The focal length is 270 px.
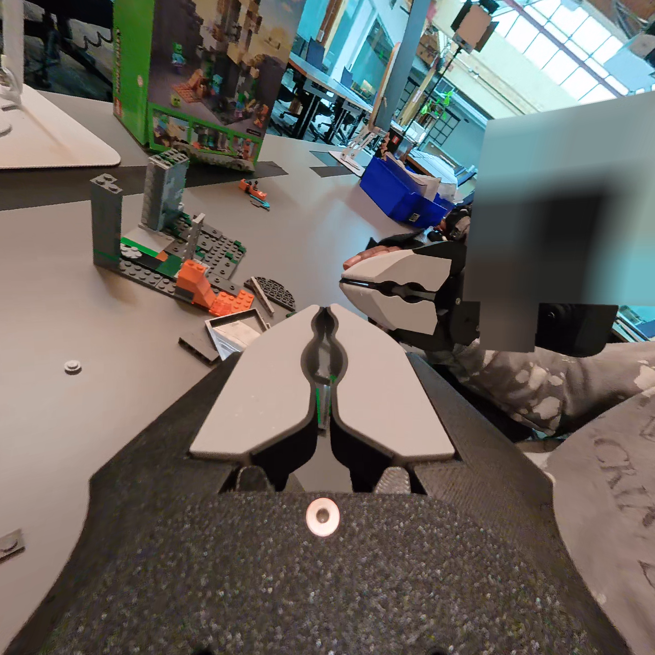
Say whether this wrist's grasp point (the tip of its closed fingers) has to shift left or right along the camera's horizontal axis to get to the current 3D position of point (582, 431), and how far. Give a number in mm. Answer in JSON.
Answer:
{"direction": "right", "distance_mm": 293}

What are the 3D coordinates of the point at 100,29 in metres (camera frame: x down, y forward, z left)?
(-2.529, 2.332, 1.926)

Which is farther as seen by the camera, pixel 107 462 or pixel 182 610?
pixel 107 462

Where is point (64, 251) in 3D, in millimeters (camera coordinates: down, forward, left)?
(-61, 222, 212)

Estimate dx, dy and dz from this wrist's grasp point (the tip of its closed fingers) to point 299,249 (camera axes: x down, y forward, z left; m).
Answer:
(-0.112, 0.284, 0.043)

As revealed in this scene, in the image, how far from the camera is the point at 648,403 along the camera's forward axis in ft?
0.936

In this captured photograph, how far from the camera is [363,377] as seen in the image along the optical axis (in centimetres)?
8.5

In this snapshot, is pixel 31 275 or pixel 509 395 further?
pixel 509 395

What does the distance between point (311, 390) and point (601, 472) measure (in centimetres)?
36.9

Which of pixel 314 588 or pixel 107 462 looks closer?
pixel 314 588

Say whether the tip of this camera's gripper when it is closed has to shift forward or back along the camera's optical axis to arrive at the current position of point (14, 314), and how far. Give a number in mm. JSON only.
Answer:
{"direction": "forward", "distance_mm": 33}

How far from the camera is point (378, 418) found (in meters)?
0.072

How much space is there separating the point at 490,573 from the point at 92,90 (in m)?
2.822

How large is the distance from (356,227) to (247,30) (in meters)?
0.369

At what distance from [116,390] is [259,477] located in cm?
17.4

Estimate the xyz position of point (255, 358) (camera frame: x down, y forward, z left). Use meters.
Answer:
(0.010, 0.091, 0.024)

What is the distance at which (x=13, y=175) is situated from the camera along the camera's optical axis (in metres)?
0.243

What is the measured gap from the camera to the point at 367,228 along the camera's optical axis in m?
0.699

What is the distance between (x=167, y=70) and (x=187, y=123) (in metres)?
0.059

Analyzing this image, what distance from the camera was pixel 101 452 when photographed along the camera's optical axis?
0.156 meters

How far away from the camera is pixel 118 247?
0.730 ft

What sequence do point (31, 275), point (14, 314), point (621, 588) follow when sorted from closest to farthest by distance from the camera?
1. point (14, 314)
2. point (31, 275)
3. point (621, 588)

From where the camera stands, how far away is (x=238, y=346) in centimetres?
24.6

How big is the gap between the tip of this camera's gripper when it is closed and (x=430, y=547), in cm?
11.0

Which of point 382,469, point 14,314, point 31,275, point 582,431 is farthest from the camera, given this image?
point 582,431

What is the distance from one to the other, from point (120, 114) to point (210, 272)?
1.011ft

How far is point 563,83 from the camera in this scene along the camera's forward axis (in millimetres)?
4541
